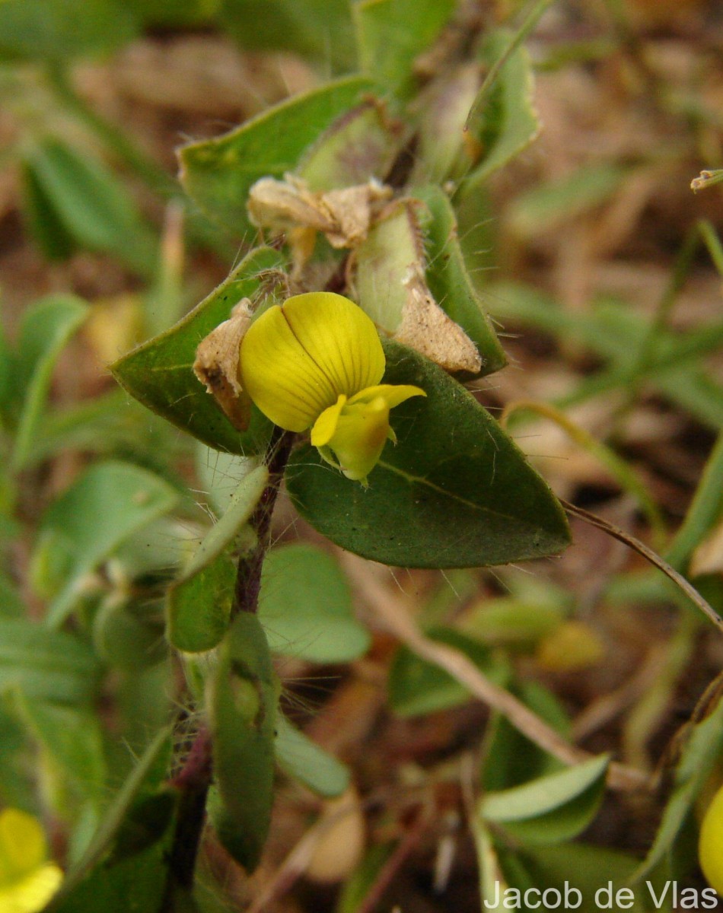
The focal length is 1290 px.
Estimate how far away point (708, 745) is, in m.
0.084
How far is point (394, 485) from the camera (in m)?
0.076
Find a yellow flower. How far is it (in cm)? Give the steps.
Location: (323, 377)
Edges: (272, 307), (380, 456)
Size in the image = √((380 - 272)² + (456 - 307)²) = 184 px
Physical size ≈ 1.0 cm
Distance = focal length · physical size / size in the image = 1290 · 1.0 / 184 = 7.0 cm
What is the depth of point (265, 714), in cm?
7.0
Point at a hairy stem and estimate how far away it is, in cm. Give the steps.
Location: (202, 740)
Edges: (166, 912), (283, 434)
Size in the image = √((283 - 166)² + (912 - 434)²) = 492 px
Physical size ≈ 2.8 cm
Distance = focal length · physical size / size in the image = 1290 · 2.8 / 492 = 7.3 cm
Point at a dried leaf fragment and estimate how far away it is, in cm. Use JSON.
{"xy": [316, 207], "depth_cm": 8.2}
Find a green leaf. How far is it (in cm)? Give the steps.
Location: (434, 485)
Edges: (289, 462), (558, 504)
Size in the image = √((558 - 289)² + (504 - 462)²) = 272 px
Physical size ≈ 1.6 cm
Distance = focal length · physical size / size in the image = 1290 · 1.6 / 272 = 7.6 cm
